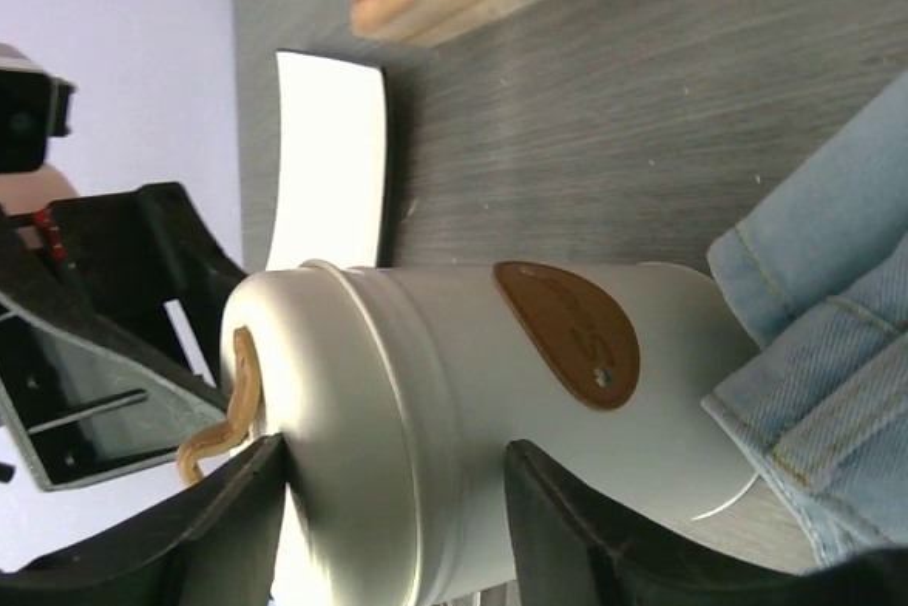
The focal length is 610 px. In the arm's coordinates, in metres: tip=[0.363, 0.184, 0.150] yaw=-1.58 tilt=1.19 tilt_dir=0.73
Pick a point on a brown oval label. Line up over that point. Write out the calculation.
Brown oval label: pixel (579, 330)
Where the gripper would land: (735, 401)
Offset right in the image ≈ 0.007 m, ignoring height (the point only appears left of the landing spot because of the viewpoint)
Offset up in the image ≈ 0.028 m
Image right, in the arm's axes = (cos(yaw), sin(yaw)) = (cos(-1.58), sin(-1.58)) = (-0.009, -1.000)
Image up, in the arm's axes = (-sin(yaw), cos(yaw)) = (1.000, -0.009)
Move = offset right × image right + offset up × image up = 0.007 × (-0.009, -1.000) + 0.028 × (1.000, -0.009) = (0.028, -0.007) m
Goal = tip + move = (0.363, 0.184) + (0.028, -0.007) = (0.391, 0.177) m
Distance to move = √(0.028² + (-0.007)²) = 0.029 m
Already lined up (within 0.02 m)? 0.029 ≥ 0.02, so no
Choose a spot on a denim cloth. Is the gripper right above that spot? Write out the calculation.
Denim cloth: pixel (809, 272)
Where the gripper would land: (735, 401)
Offset right in the image ≈ 0.045 m
Offset up in the image ≈ 0.043 m
Image right, in the arm's axes = (cos(yaw), sin(yaw)) = (cos(-1.58), sin(-1.58)) = (-0.009, -1.000)
Image up, in the arm's axes = (-sin(yaw), cos(yaw)) = (1.000, -0.009)
Move = offset right × image right + offset up × image up = 0.045 × (-0.009, -1.000) + 0.043 × (1.000, -0.009) = (0.043, -0.045) m
Goal = tip + move = (0.363, 0.184) + (0.043, -0.045) = (0.406, 0.139) m
Distance to move = √(0.043² + (-0.045)²) = 0.062 m
Lined up (within 0.02 m)? 0.062 ≥ 0.02, so no
